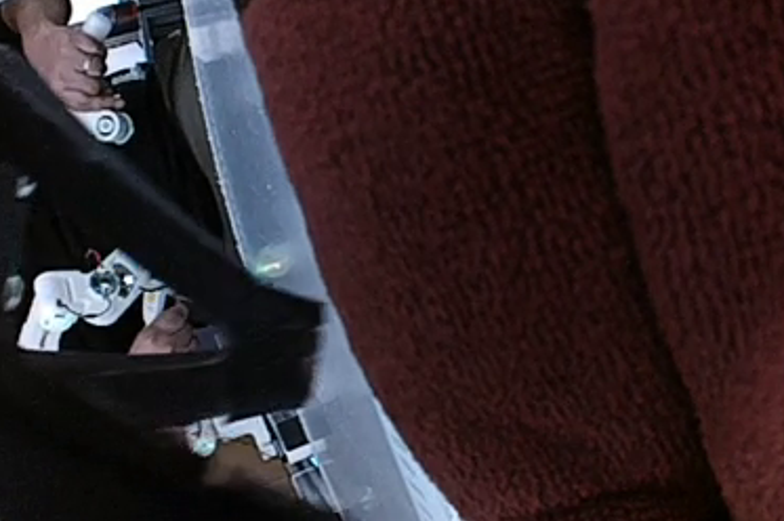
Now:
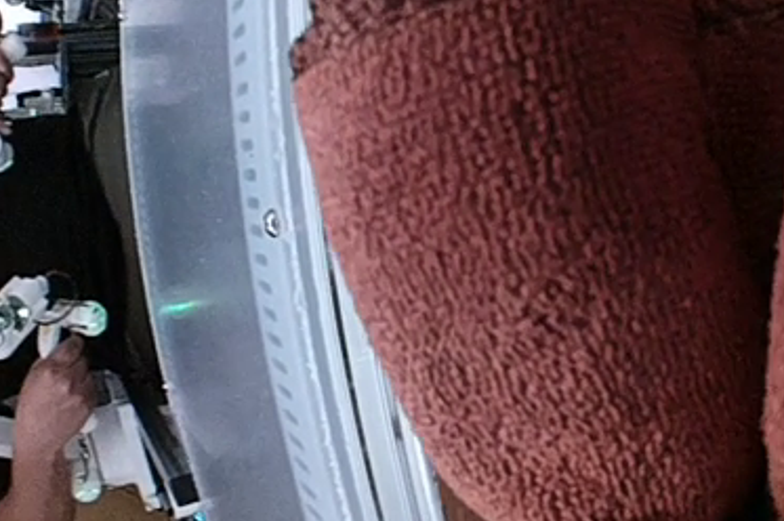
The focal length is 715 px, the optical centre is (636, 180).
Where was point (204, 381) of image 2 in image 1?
hidden
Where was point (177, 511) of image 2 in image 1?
[290, 456]
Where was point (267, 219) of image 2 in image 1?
hidden
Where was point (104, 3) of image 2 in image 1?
out of view
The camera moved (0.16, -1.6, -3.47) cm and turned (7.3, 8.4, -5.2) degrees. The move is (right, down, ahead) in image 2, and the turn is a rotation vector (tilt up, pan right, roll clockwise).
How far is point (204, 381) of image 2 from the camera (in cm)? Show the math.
Match in image 1: hidden, so can't triangulate
Estimated depth: about 39.4 cm
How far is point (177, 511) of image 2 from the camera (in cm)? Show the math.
Match in image 1: (290, 456)
Lens distortion: too large to triangulate
Estimated depth: about 54.0 cm
